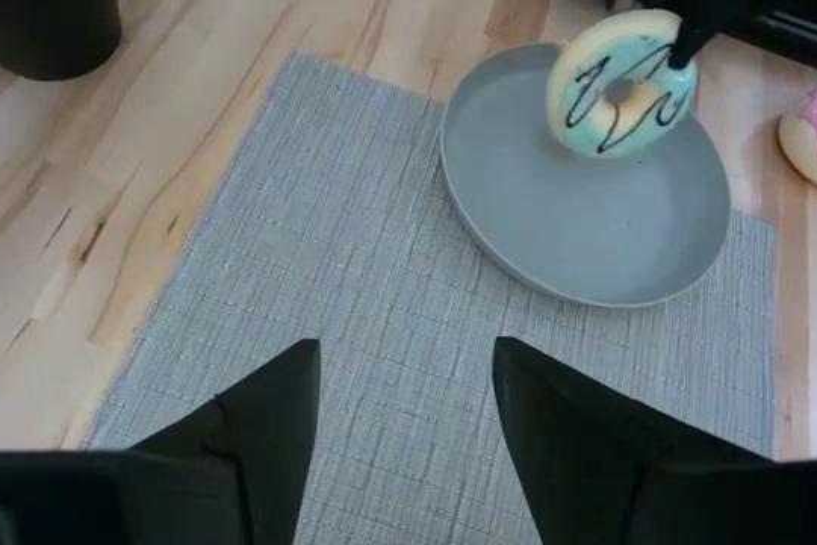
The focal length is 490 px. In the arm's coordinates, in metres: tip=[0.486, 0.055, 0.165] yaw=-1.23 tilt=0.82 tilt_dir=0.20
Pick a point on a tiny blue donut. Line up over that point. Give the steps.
Tiny blue donut: at (621, 52)
Going straight down, the gripper lands at: (342, 452)
Offset right in the image ≈ 0.139 m
Offset up in the image ≈ 0.197 m
Image right, in the arm's axes = (cos(yaw), sin(yaw)) = (cos(-1.23), sin(-1.23)) = (0.334, -0.942)
Image up, in the arm's axes = (-sin(yaw), cos(yaw)) = (0.942, 0.334)
Move = offset right · image right + offset up · image up = 0.139 · (0.334, -0.942) + 0.197 · (0.942, 0.334) = (0.232, -0.065) m
Target = tip + move = (0.486, 0.055) + (0.232, -0.065) = (0.718, -0.010) m
Length of the move = √(0.232² + (-0.065)²) = 0.241 m
Lined up already (within 0.02 m)? 0.241 ≥ 0.02, so no
